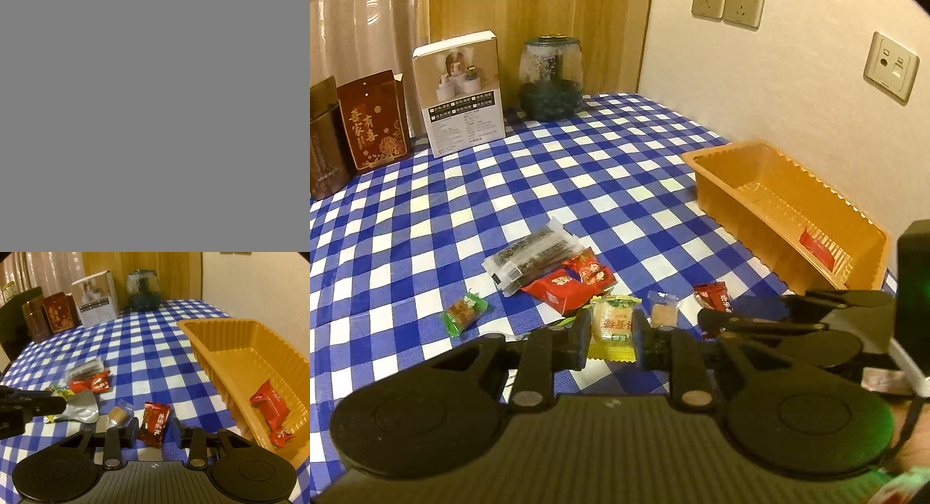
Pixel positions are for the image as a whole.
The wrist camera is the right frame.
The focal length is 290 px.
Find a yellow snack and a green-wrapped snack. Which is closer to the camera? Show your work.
Yellow snack: pixel (611, 324), depth: about 14.4 cm
Green-wrapped snack: pixel (463, 312), depth: about 21.1 cm
Depths: 14.4 < 21.1
Answer: yellow snack
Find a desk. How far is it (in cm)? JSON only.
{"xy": [581, 163], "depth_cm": 40.9}
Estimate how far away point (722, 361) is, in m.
0.084
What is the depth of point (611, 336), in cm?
14.1
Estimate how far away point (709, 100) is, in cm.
53.5
